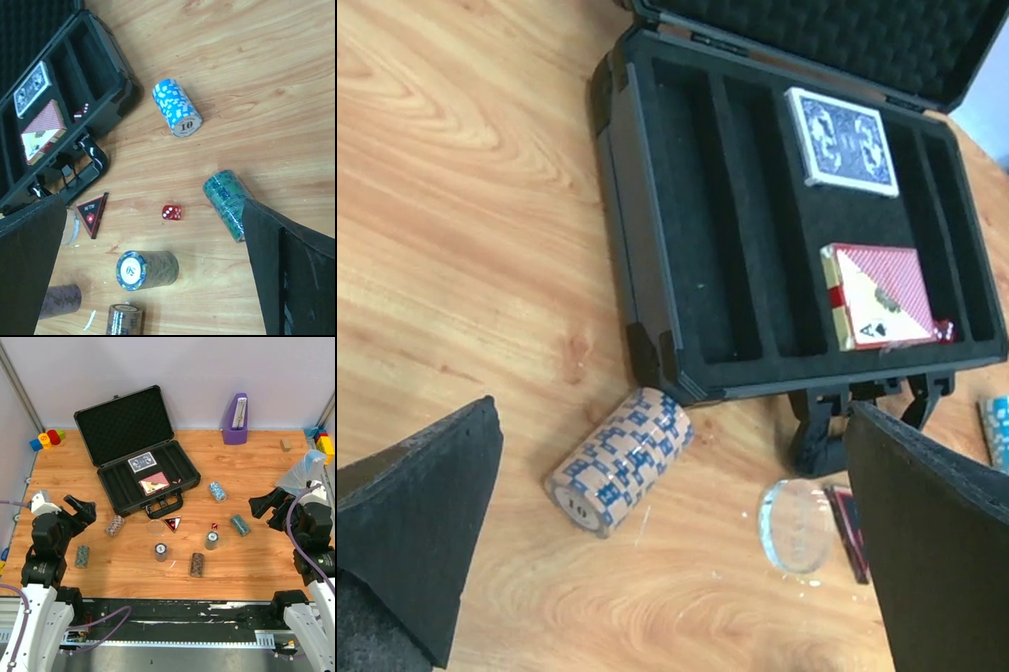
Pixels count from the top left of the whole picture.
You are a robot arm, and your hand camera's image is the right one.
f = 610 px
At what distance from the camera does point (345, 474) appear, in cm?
About 9.5 centimetres.
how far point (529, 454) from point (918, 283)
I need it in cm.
I get 28.0 centimetres.
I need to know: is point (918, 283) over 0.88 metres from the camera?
No.
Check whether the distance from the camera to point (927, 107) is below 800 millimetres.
Yes.
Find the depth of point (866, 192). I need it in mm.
Looks like 410 millimetres.
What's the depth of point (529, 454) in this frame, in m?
0.295 metres, roughly.
